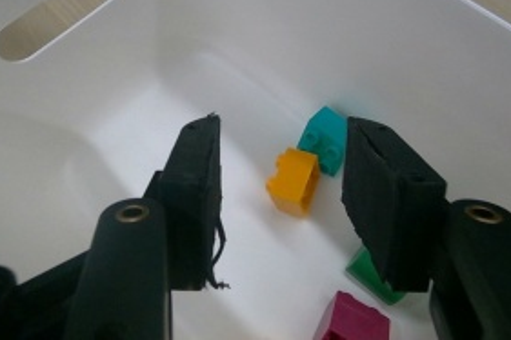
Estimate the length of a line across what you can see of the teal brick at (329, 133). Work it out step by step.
True size ≈ 3.0 cm
Edges: (318, 156), (339, 114)
Size in pixels = √((339 - 318)² + (156 - 114)²) = 47 px
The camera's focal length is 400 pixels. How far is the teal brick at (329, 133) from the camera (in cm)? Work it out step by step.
Distance from the camera = focal length · true size / size in pixels = 400 · 3.0 / 47 = 25.5 cm
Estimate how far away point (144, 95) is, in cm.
29.1
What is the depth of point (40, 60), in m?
0.218
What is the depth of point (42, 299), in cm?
6.0
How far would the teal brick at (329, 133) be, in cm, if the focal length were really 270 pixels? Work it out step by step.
Distance from the camera = focal length · true size / size in pixels = 270 · 3.0 / 47 = 17.2 cm
